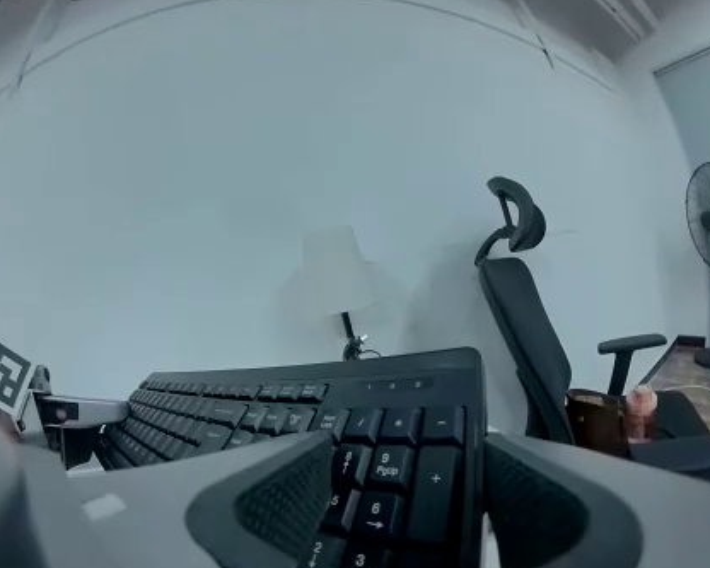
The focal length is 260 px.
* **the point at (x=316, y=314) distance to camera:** 51.0 cm.
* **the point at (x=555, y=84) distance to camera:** 94.4 cm.
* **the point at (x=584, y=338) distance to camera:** 82.3 cm.
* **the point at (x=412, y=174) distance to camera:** 73.4 cm.
